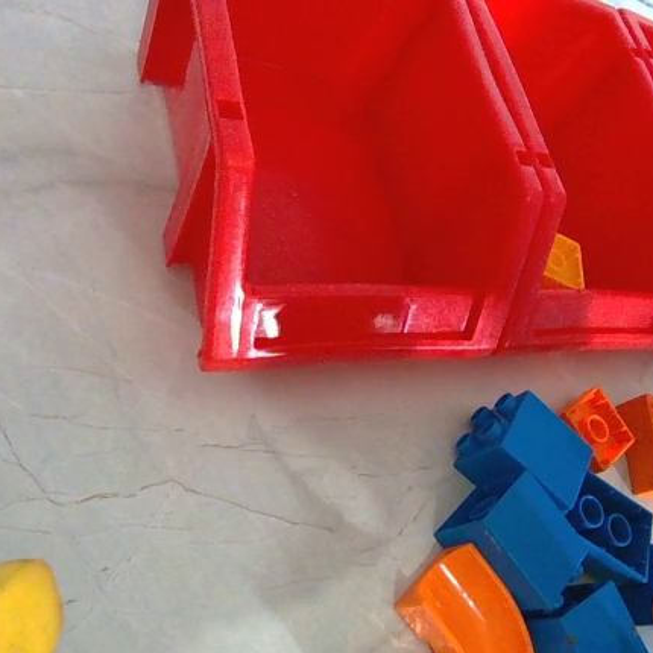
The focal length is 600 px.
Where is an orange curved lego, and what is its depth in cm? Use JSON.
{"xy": [459, 608], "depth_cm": 20.8}
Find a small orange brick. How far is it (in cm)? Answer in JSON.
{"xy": [591, 416], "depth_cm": 28.0}
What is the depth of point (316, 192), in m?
0.272
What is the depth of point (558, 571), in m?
0.211
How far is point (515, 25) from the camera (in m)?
0.305
